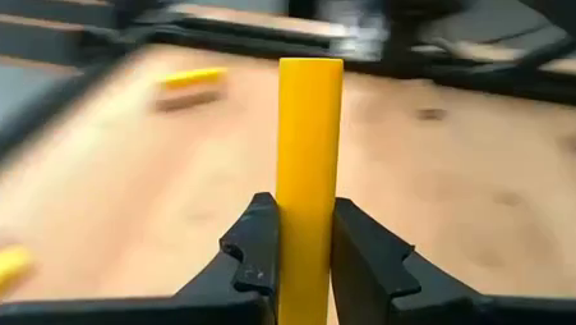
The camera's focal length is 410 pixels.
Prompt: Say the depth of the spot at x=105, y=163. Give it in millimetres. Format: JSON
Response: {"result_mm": 391}

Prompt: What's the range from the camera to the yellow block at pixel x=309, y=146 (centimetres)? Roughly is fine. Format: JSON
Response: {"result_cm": 10}

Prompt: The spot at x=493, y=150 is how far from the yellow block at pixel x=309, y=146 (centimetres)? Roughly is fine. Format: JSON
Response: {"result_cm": 42}

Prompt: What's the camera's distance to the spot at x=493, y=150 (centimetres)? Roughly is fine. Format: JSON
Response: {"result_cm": 46}

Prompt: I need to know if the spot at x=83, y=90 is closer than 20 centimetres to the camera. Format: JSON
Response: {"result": false}

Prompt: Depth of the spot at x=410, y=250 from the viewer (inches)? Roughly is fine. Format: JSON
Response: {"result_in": 3}

